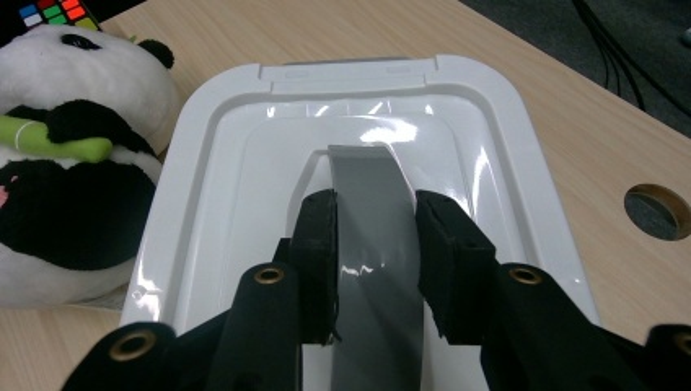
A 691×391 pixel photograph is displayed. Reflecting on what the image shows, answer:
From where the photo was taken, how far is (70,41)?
258mm

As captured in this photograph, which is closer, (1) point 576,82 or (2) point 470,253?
(2) point 470,253

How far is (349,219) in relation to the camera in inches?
4.10

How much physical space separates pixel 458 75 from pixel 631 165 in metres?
0.193

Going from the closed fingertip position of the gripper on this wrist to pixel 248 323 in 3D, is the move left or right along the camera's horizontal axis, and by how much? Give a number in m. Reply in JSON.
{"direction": "left", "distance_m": 0.025}

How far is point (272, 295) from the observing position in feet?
0.213

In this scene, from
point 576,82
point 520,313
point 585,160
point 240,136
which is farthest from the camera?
point 576,82

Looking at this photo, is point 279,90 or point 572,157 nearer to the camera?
point 279,90

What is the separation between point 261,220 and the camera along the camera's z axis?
19.9cm

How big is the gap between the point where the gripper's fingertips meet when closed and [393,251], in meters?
0.018

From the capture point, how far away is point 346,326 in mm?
90

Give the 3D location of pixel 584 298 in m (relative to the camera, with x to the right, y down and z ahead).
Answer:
(0.108, 0.047, 0.159)

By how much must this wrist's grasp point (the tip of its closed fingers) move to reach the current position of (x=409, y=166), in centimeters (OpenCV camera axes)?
(2.9, -2.3, 9.5)

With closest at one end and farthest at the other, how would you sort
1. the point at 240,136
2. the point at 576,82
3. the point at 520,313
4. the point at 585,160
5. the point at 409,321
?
the point at 520,313 < the point at 409,321 < the point at 240,136 < the point at 585,160 < the point at 576,82

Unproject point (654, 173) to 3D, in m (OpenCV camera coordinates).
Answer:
(0.260, -0.018, 0.295)

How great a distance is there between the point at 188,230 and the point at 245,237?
31 mm

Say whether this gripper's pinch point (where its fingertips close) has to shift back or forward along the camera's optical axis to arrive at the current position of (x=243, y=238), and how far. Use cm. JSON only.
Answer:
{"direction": "forward", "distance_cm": 8.3}

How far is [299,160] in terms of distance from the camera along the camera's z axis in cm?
21.5

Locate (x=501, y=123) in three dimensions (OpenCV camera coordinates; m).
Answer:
(0.093, -0.043, 0.210)

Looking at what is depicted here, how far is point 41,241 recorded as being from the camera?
0.177 meters

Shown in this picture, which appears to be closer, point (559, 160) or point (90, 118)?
point (90, 118)

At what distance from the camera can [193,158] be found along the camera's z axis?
209 millimetres

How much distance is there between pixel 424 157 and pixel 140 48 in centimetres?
25.0

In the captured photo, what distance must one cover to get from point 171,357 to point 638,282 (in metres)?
0.314

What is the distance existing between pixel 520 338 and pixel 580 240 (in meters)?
0.263

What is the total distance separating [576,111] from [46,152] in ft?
1.352

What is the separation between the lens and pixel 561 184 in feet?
0.966
